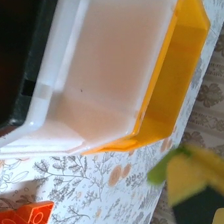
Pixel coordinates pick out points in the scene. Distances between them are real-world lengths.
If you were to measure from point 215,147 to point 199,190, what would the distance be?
57.3 centimetres

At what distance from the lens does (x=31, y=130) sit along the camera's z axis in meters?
0.120

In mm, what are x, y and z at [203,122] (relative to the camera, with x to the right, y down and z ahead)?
(252, 29, 747)

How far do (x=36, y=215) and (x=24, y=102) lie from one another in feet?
0.545

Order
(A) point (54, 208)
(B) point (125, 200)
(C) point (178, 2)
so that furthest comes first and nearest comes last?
1. (B) point (125, 200)
2. (A) point (54, 208)
3. (C) point (178, 2)

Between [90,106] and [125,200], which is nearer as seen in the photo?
[90,106]

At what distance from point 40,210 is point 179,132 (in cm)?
50.5

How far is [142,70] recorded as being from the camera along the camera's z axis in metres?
0.209

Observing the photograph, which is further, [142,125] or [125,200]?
[125,200]

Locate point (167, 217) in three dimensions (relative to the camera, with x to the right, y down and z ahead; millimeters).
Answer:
(165, 316, 772)

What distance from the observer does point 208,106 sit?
2.445 ft

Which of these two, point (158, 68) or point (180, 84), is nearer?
point (158, 68)

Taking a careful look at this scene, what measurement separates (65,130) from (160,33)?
0.363 feet

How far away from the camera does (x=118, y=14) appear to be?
0.223 metres

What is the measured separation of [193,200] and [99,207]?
0.794ft

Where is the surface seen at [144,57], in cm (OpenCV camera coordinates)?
(2.5, -4.3, 20.9)

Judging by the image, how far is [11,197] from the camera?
0.229 metres

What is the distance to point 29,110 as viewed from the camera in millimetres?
112

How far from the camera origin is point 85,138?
225mm

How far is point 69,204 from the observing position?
0.324 metres

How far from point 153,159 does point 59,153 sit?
15.20 inches

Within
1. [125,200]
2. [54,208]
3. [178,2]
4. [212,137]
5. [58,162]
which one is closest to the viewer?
[178,2]

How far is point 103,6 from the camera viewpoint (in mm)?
230
